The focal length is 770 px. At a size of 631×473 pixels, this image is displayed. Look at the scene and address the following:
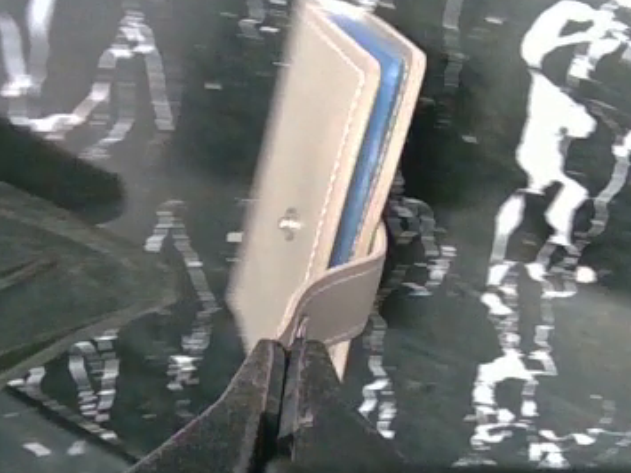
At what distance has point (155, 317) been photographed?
0.303 meters

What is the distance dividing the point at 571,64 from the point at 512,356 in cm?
8.8

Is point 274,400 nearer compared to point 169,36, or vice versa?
point 274,400

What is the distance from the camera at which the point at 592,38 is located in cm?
20.3

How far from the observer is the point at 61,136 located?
305 mm

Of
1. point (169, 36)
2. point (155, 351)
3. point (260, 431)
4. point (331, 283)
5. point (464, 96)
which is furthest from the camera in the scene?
point (155, 351)

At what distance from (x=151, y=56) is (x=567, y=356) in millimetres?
172

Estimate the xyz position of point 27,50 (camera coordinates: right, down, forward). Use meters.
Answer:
(-0.112, -0.072, 0.303)

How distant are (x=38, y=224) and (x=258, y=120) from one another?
0.326 feet

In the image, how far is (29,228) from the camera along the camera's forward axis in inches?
7.08

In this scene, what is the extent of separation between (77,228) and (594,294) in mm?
142

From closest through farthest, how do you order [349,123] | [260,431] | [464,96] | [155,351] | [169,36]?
[260,431], [349,123], [464,96], [169,36], [155,351]

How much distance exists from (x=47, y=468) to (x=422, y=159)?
24.9 centimetres

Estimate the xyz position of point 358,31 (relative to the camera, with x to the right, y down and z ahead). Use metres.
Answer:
(0.011, -0.053, 0.200)

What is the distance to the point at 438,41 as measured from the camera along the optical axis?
0.732ft

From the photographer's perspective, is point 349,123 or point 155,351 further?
point 155,351

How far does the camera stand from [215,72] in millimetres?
263

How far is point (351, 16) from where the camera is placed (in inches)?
8.32

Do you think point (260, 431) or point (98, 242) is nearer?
point (260, 431)

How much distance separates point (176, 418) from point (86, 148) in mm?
113

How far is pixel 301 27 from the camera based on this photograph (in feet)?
0.702

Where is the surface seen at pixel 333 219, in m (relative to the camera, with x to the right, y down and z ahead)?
(0.004, -0.004, 0.190)

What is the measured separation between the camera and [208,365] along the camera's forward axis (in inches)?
11.65
